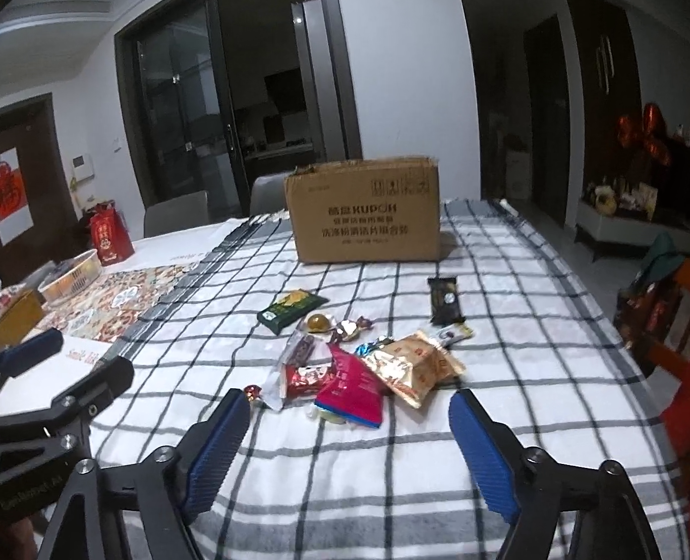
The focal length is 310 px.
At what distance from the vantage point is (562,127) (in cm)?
200.3

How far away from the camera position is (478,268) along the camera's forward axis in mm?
432

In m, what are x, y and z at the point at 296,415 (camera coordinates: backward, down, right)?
(-0.251, 0.120, -0.044)

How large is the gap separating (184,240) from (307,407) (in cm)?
77.2

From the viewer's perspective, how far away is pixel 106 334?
0.426 metres

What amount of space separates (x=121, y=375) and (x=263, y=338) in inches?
9.53

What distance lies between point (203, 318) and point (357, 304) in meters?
0.229

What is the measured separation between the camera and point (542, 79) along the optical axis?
6.907ft

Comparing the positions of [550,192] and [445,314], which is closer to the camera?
[445,314]

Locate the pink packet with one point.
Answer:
(353,392)

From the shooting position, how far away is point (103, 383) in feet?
0.342

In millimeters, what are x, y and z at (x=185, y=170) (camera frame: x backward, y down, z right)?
(-1772, -763, -1069)

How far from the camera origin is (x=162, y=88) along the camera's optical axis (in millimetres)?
1475

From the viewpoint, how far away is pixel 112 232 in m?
0.786

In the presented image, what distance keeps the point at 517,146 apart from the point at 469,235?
329.5 centimetres

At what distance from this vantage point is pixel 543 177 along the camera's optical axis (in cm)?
262.0

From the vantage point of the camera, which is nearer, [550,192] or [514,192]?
[550,192]

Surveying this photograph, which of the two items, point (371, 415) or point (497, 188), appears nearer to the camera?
point (371, 415)
